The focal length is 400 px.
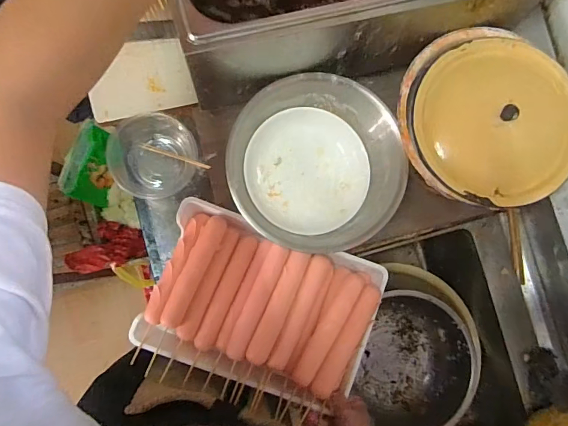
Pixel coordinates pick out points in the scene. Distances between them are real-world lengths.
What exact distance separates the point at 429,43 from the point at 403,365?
530mm

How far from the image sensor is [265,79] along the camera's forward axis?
51.3cm

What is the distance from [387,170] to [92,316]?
3.991 feet

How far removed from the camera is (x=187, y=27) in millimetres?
411

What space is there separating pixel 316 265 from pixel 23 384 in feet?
1.265

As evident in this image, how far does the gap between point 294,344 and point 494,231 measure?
1.228 ft

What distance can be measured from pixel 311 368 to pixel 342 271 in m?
0.138

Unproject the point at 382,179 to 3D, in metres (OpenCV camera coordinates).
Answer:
(0.133, -0.044, 0.542)

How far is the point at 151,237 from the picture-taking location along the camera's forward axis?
0.583m

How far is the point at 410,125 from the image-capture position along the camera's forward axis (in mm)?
496

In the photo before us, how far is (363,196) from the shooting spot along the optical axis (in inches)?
22.17

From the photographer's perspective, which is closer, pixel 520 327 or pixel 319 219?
pixel 319 219

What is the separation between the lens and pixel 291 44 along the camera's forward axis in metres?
0.494

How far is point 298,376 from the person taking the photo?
49.7 centimetres

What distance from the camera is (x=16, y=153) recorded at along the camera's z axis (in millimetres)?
246

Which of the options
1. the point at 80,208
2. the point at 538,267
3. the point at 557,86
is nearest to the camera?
the point at 557,86

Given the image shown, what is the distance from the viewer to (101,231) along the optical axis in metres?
0.977

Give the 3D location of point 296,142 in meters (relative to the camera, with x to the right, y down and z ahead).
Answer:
(0.018, -0.098, 0.566)

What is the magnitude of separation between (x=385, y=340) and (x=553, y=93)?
18.18 inches

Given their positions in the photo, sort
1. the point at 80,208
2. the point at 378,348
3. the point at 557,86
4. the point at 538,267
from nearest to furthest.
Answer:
1. the point at 557,86
2. the point at 538,267
3. the point at 378,348
4. the point at 80,208

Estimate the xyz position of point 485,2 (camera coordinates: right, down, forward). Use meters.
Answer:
(0.230, -0.239, 0.464)

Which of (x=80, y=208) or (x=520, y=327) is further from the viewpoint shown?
(x=80, y=208)

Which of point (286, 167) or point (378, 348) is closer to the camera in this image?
point (286, 167)
